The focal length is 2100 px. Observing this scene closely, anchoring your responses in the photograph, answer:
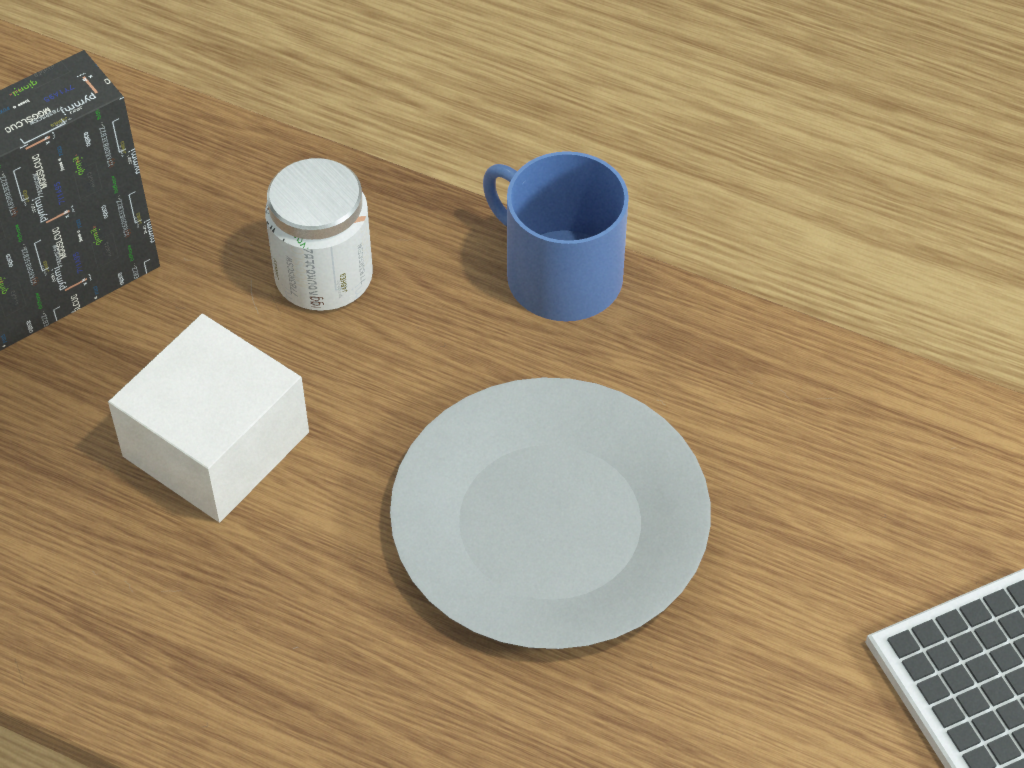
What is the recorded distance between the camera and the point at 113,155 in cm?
151.2

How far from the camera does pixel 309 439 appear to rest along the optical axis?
1.54 metres

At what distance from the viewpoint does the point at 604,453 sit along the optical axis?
152.2 centimetres

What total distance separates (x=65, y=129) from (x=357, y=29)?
150.9 centimetres

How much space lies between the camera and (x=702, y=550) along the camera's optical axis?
145.6 centimetres

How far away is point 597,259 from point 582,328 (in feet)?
0.23

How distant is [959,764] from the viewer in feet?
4.49

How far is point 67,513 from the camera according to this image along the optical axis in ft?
4.92

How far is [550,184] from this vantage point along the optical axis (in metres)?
1.60

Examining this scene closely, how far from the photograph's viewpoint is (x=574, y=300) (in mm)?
1580

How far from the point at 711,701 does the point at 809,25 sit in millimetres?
1712

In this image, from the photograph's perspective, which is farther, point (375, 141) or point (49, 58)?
point (375, 141)

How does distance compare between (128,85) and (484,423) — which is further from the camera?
(128,85)

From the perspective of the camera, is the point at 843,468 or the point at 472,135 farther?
the point at 472,135

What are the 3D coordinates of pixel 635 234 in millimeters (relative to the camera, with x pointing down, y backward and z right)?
(-194, -2718, 160)

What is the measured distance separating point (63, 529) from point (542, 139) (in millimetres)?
1438

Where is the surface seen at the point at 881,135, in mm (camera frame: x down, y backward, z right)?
(-334, -2819, 496)

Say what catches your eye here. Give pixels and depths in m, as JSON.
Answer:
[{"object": "plate", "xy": [550, 513], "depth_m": 1.494}, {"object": "jar", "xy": [319, 234], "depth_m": 1.531}]
